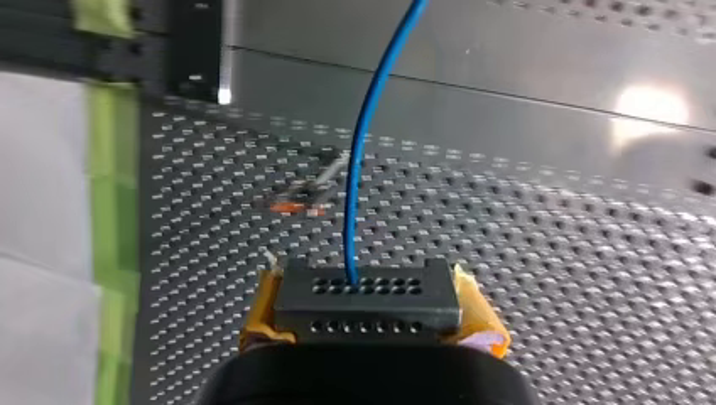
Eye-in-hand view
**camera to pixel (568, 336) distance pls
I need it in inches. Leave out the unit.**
18.9

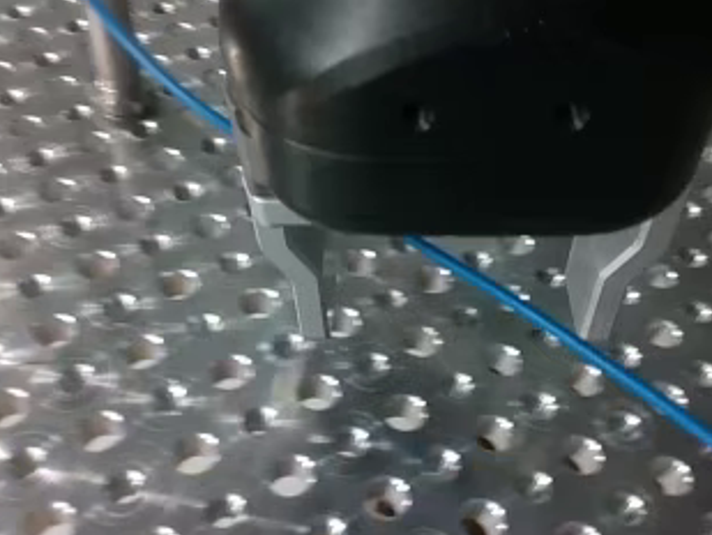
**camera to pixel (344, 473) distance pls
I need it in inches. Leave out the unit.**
5.7

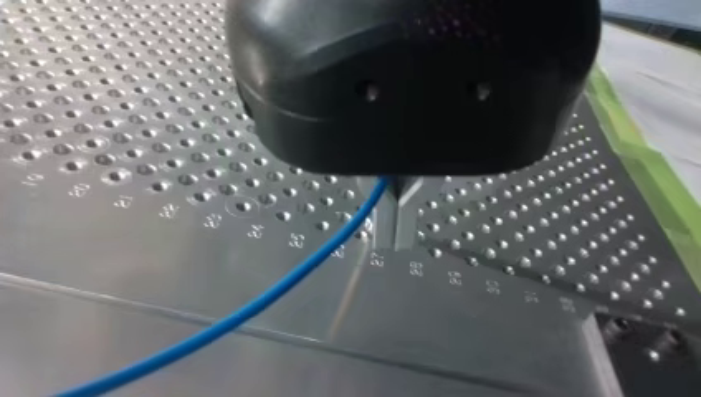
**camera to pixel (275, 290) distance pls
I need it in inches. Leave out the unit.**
8.1

